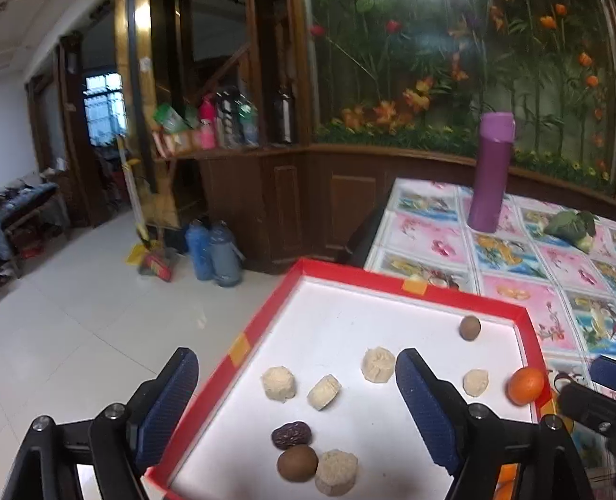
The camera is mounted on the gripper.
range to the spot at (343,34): 45.8 inches
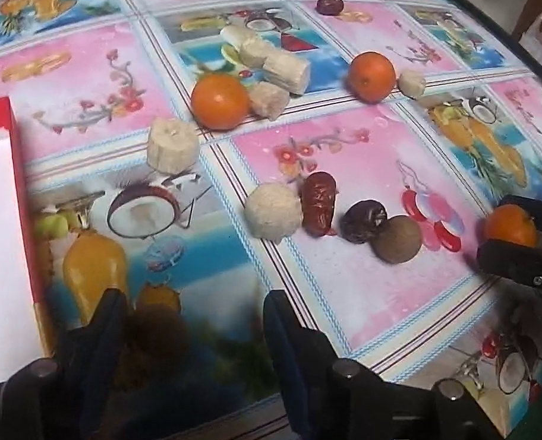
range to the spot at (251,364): 5.4 inches
